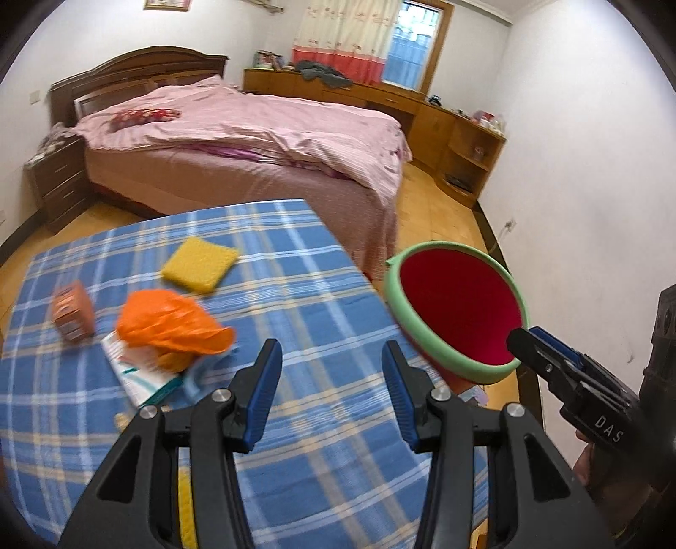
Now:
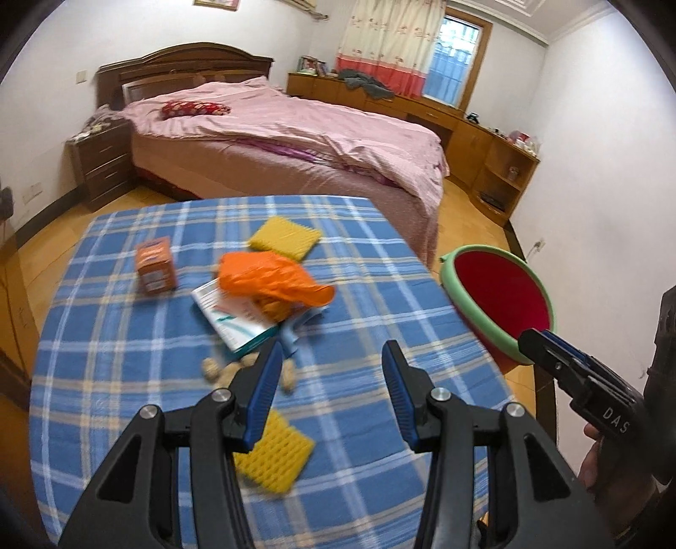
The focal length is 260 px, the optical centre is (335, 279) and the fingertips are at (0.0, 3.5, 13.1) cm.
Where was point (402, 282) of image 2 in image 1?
[333, 301]
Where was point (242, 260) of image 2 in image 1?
[142, 302]
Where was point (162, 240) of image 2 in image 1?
[73, 286]
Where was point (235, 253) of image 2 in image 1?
[138, 293]
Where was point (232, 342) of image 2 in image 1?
[136, 397]
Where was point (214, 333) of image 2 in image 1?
[122, 386]
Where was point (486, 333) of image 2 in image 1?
[436, 356]
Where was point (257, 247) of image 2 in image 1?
[168, 279]
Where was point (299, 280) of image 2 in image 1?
[194, 323]
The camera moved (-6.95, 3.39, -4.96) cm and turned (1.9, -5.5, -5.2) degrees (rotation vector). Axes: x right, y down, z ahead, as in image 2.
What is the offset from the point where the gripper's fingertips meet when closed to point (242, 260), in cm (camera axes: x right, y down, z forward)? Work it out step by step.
Match in image 1: (142, 302)
Lens distortion: too large to triangulate
Depth by eye ≈ 25.8 cm
Right of the camera ≈ -9.6 cm
Down from the camera ≈ -1.9 cm
Offset = (right, down, depth) - fingertips = (-9.6, -1.9, 25.8) - (0.0, 3.5, 13.1) = (-9.6, -5.4, 12.7) cm
Between the fingers? no
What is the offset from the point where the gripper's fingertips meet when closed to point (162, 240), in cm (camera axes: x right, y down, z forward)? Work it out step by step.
Match in image 1: (73, 286)
Lens distortion: too large to triangulate
Depth by eye ≈ 25.3 cm
Right of the camera ≈ -20.3 cm
Down from the camera ≈ -4.5 cm
Offset = (right, down, depth) - fingertips = (-20.3, -4.5, 25.3) - (0.0, 3.5, 13.1) = (-20.3, -8.0, 12.2) cm
Between the fingers? no
